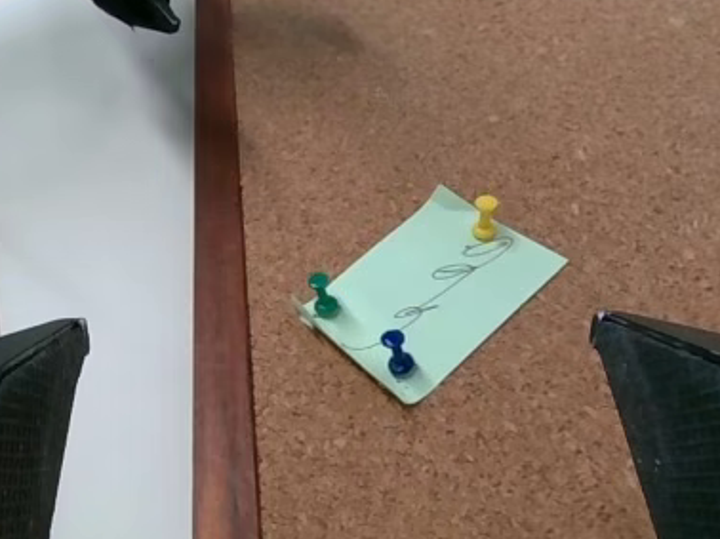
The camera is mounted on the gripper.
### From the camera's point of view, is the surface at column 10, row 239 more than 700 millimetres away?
No

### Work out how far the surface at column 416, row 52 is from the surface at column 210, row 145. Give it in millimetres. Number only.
92

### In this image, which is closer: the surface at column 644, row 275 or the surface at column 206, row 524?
surface at column 206, row 524

